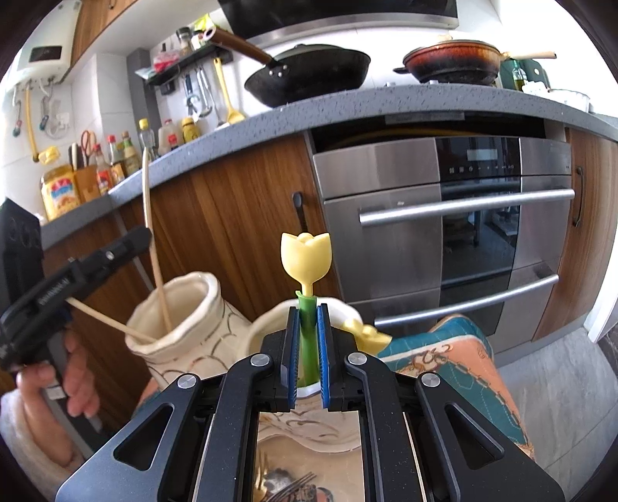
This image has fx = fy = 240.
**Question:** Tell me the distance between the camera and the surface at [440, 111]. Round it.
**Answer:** Approximately 27 centimetres

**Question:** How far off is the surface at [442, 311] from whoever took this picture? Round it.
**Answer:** Approximately 40 centimetres

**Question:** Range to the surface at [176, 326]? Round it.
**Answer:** Approximately 17 centimetres

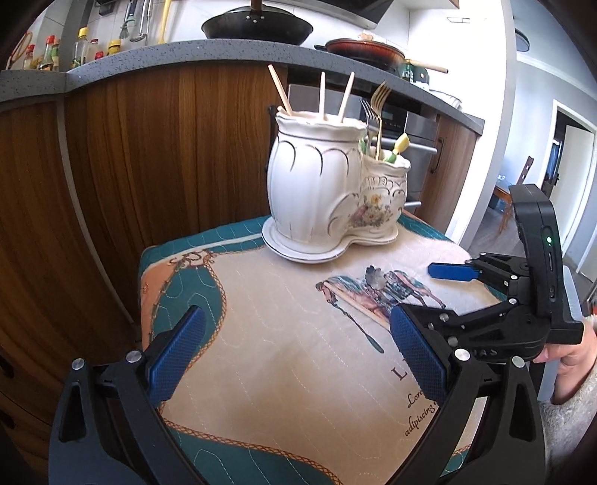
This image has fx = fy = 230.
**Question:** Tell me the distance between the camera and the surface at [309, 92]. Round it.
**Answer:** Approximately 42 centimetres

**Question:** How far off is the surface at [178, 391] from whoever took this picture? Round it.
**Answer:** Approximately 12 centimetres

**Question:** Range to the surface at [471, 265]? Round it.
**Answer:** Approximately 19 centimetres

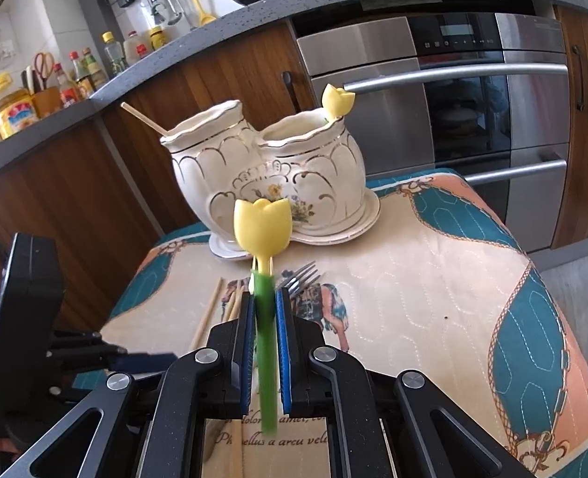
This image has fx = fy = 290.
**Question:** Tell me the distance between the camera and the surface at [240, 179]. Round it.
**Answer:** Approximately 23 centimetres

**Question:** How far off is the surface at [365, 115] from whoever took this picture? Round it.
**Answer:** Approximately 47 centimetres

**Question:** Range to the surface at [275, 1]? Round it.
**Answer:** Approximately 34 centimetres

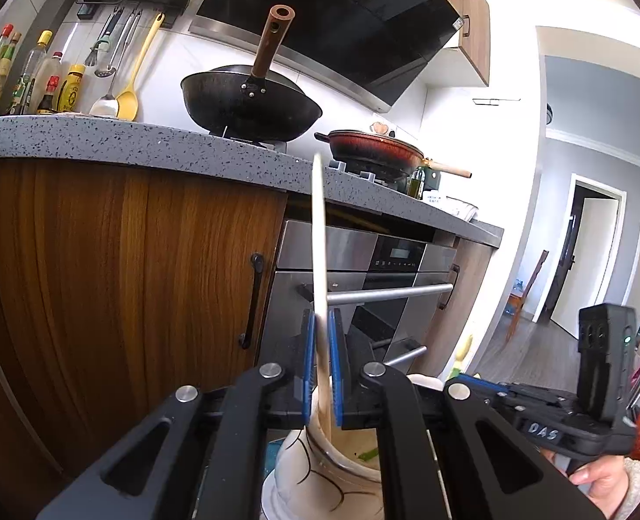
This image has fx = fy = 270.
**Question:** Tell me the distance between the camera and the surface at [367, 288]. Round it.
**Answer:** Approximately 53 centimetres

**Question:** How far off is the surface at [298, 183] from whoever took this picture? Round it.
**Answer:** Approximately 33 centimetres

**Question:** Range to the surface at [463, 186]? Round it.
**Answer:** Approximately 111 centimetres

